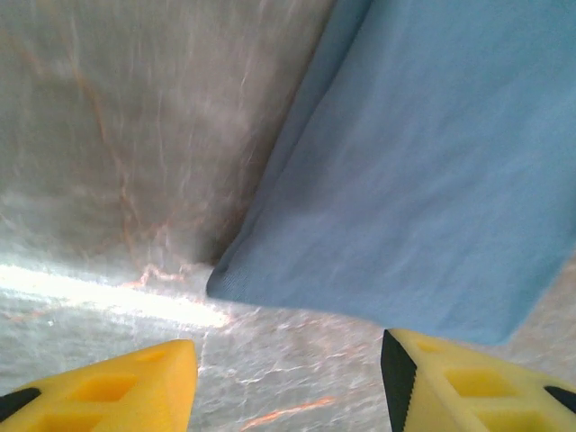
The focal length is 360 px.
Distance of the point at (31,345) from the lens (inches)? around 4.5 in
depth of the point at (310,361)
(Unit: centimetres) around 17.7 cm
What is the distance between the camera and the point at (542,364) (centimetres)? around 32.6 cm
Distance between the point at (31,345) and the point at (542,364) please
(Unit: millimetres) around 398 mm
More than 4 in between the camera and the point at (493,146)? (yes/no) yes
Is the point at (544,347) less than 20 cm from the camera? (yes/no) no
